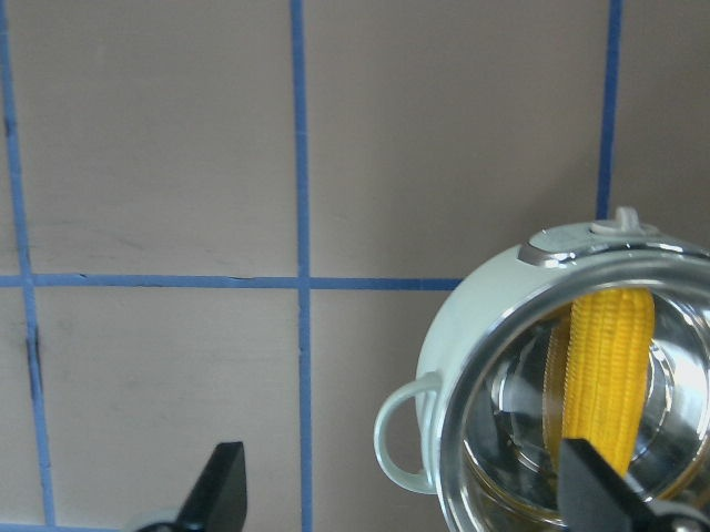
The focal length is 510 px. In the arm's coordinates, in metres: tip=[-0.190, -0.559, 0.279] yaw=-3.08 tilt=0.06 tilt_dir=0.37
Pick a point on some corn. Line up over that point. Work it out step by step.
Corn: pixel (612, 320)
Spot straight below the gripper: (390, 296)
Offset right in the image ≈ 0.141 m
Offset up in the image ≈ 0.000 m
Image right, in the arm's axes = (cos(yaw), sin(yaw)) = (cos(-3.08), sin(-3.08)) = (-0.998, -0.062)
Image up, in the arm's axes = (-sin(yaw), cos(yaw)) = (0.062, -0.998)
Move = offset right * image right + offset up * image up = 0.141 * (-0.998, -0.062) + 0.000 * (0.062, -0.998) = (-0.141, -0.009) m
Goal = tip + move = (-0.190, -0.559) + (-0.141, -0.009) = (-0.331, -0.568) m
Distance to move = sqrt((-0.141)^2 + (-0.009)^2) = 0.141 m
Lined up before moving (within 0.02 m)? 0.141 >= 0.02, so no
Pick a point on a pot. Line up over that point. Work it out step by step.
Pot: pixel (477, 387)
Spot straight below the gripper: (390, 296)
Offset right in the image ≈ 0.050 m
Offset up in the image ≈ -0.032 m
Image right, in the arm's axes = (cos(yaw), sin(yaw)) = (cos(-3.08), sin(-3.08)) = (-0.998, -0.062)
Image up, in the arm's axes = (-sin(yaw), cos(yaw)) = (0.062, -0.998)
Move = offset right * image right + offset up * image up = 0.050 * (-0.998, -0.062) + (-0.032) * (0.062, -0.998) = (-0.052, 0.029) m
Goal = tip + move = (-0.190, -0.559) + (-0.052, 0.029) = (-0.242, -0.530) m
Distance to move = sqrt((-0.052)^2 + 0.029^2) = 0.060 m
Lined up before moving (within 0.02 m)? 0.060 >= 0.02, so no
